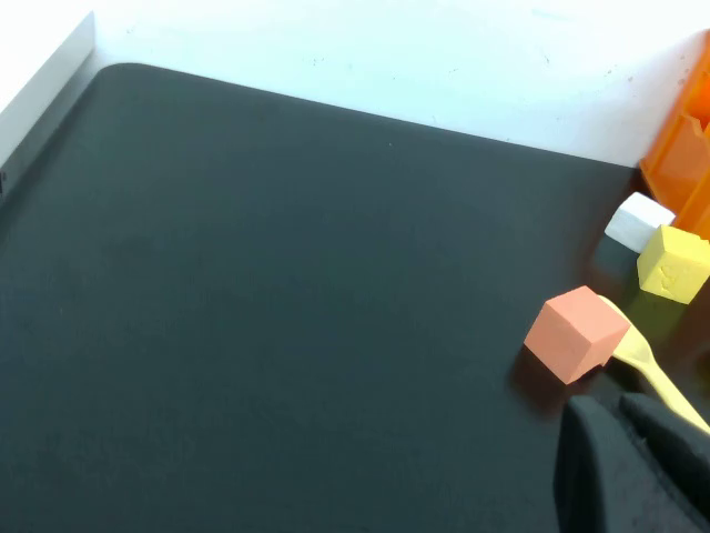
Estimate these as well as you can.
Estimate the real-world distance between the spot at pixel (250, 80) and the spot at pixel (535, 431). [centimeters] 40.8
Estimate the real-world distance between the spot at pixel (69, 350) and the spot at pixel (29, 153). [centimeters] 21.3
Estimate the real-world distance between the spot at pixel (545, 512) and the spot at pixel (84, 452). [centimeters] 22.0
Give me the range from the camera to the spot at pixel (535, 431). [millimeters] 369
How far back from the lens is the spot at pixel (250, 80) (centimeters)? 61.4
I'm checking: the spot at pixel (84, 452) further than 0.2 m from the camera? Yes.
